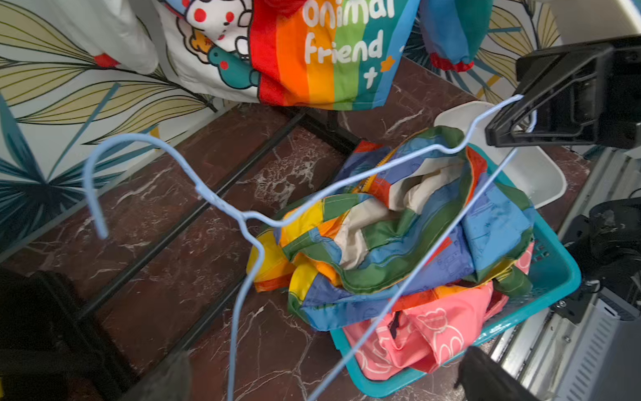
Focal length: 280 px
The spot at pixel column 220, row 371 has a depth from the camera of 42.4 centimetres.
From the lens, the spot at pixel column 491, row 259 is about 31.3 centimetres away.
In camera coordinates, the spot at pixel column 357, row 340 has a depth of 32.7 centimetres.
From where the picture was taken, the spot at pixel column 347, row 36 is about 33.8 centimetres away.
Of the spot at pixel column 440, row 62 and the spot at pixel column 527, row 60, the one sitting further away is the spot at pixel column 440, row 62.
The picture puts the spot at pixel column 86, row 133 at a depth of 53.5 centimetres.
The distance from the spot at pixel column 86, row 133 to the spot at pixel column 491, row 259 is 70.0 centimetres.
